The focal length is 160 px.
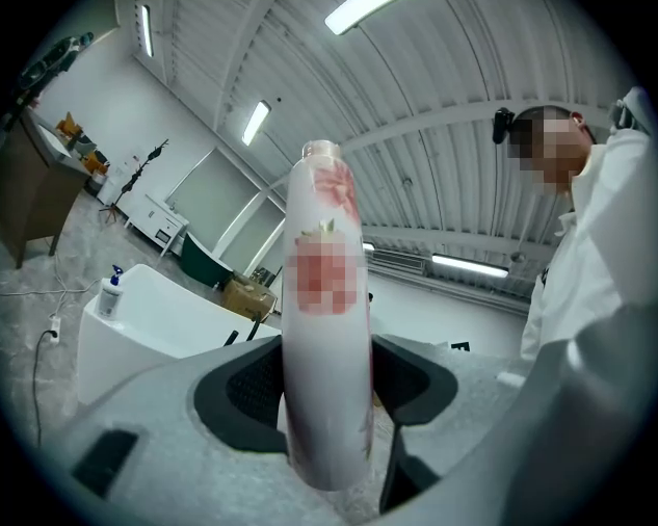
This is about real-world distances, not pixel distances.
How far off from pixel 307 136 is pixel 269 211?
2.599 metres

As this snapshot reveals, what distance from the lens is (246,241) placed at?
3.976m

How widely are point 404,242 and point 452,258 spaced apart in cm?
116.0

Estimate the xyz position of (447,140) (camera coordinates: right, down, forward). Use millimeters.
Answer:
(1228, -1262, 1131)

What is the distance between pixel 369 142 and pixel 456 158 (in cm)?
100.3

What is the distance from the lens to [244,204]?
371.8cm

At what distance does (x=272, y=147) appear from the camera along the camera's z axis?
2588 millimetres

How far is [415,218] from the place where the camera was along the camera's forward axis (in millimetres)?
2409

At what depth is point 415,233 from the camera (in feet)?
8.402

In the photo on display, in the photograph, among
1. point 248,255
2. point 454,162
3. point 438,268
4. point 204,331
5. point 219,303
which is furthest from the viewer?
point 248,255

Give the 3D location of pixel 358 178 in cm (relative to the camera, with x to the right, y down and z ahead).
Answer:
(47.4, -138.4, 234.6)

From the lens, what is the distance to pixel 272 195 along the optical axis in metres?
4.096

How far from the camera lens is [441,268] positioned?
10.339ft

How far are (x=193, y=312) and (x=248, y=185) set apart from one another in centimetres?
383.9

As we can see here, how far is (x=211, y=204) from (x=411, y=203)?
4307 mm

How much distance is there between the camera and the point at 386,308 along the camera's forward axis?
154.93 inches

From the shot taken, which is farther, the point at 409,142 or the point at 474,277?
the point at 474,277

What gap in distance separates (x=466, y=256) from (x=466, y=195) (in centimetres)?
135.7

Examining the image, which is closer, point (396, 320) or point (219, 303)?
point (219, 303)

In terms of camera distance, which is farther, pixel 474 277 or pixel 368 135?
pixel 474 277

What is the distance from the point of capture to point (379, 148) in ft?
5.519

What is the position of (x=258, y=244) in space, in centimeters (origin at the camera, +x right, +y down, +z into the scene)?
(-199.3, -50.9, 418.8)

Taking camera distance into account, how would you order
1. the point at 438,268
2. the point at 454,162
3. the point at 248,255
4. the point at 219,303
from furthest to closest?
the point at 248,255 → the point at 438,268 → the point at 219,303 → the point at 454,162
